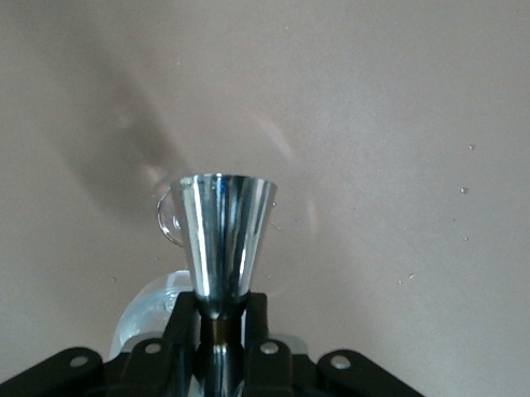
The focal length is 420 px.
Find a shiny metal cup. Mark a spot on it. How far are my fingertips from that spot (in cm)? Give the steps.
Where the fingertips would meet: at (221, 334), depth ~ 16.4 cm
Shiny metal cup: at (224, 210), depth ~ 13.7 cm
Ahead = object depth - fingertip depth = 13.7 - 16.4 = -2.7 cm
Right of the fingertips ~ 0.3 cm
Down from the fingertips ~ -5.1 cm
Distance = sqrt(ahead**2 + right**2 + down**2) = sqrt((-2.7)**2 + 0.3**2 + (-5.1)**2) = 5.8 cm
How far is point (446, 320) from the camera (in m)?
0.417
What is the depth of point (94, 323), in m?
0.397
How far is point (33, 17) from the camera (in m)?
0.279
